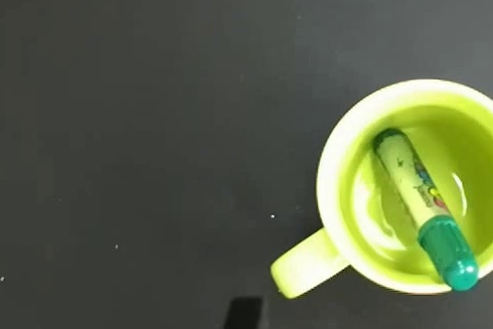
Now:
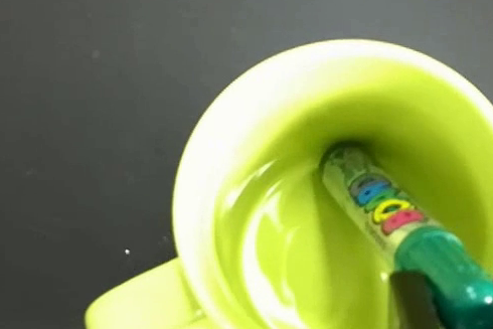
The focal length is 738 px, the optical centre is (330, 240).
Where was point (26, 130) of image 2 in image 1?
[199, 133]
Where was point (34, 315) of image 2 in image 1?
[215, 259]
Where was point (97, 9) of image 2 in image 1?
[241, 42]
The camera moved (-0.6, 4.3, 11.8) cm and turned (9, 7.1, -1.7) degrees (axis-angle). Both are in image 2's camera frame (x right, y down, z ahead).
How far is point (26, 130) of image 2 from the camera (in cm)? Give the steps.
In image 1: (199, 133)
Lens distortion: small
With the camera's turn undone = (199, 133) rotated by (-9, -7.1, 1.7) degrees = (105, 243)
Shift in y = 243 - 130 = 113 px
Pixels from centre = 243 - 240 = 3 px
Depth = (focal length * move down - pixels from centre * move ahead) / shift = (738 * 4.3 - 3 * 11.8) / 113 = (3173.4 - 35.4) / 113 = 3138 / 113 = 27.8 cm
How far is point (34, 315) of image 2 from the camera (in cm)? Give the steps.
In image 1: (215, 259)
Lens distortion: small
With the camera's turn undone = (215, 259) rotated by (-9, -7.1, 1.7) degrees = (114, 374)
Shift in x = 114 - 34 = 80 px
Pixels from centre = 114 - 330 = -216 px
Depth = (focal length * move right - pixels from centre * move ahead) / shift = (738 * (-0.6) - (-216) * 11.8) / 80 = (-442.8 - (-2548.8)) / 80 = 2106 / 80 = 26.3 cm
